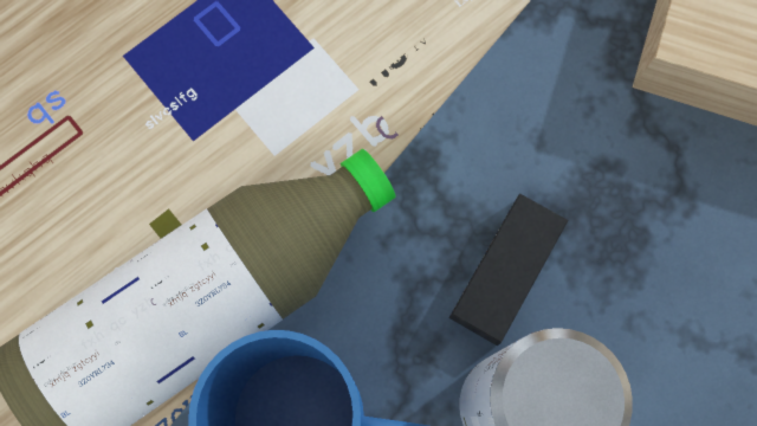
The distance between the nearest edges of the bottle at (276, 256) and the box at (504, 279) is 5.5 centimeters.
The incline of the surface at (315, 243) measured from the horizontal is 44°.
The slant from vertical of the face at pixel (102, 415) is 39°.
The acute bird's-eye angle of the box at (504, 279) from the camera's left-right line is 60°.
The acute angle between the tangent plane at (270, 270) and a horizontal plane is 28°.
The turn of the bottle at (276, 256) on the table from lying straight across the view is 35°.
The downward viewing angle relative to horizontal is 77°.
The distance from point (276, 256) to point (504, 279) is 12.1 centimeters.
